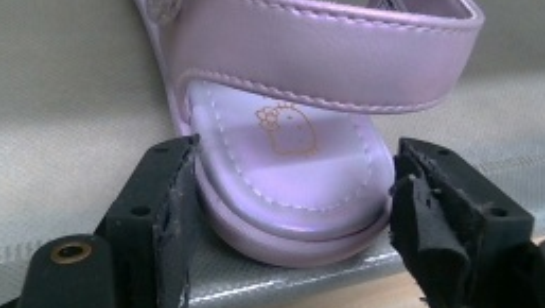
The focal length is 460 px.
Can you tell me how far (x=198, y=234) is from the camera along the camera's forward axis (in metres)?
0.103

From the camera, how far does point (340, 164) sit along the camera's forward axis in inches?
4.07

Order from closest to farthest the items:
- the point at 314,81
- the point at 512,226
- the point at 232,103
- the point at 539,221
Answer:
the point at 512,226, the point at 314,81, the point at 232,103, the point at 539,221

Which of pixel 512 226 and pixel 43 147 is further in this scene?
pixel 43 147

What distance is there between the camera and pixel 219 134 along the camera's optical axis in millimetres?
106

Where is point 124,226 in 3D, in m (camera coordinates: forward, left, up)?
(0.069, 0.023, -0.011)

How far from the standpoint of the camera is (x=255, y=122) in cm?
11.9

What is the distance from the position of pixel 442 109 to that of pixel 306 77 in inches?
3.50

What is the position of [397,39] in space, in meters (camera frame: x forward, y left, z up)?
(0.088, -0.024, 0.022)

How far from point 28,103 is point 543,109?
7.03 inches

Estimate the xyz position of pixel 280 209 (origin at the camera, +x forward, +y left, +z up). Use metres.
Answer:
(0.107, -0.002, -0.013)

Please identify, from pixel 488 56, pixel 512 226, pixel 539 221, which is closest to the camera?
pixel 512 226

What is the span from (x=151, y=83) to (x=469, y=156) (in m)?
0.106

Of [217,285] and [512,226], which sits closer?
[512,226]

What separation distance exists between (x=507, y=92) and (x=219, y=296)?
0.136 m

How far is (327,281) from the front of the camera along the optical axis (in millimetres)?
116

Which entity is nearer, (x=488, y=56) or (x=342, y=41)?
(x=342, y=41)

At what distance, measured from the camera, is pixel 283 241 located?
0.347 feet

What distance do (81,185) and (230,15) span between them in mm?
61

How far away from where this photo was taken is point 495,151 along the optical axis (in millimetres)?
158

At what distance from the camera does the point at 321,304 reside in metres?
0.119

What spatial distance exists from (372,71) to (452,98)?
0.090m

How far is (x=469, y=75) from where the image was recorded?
178 mm
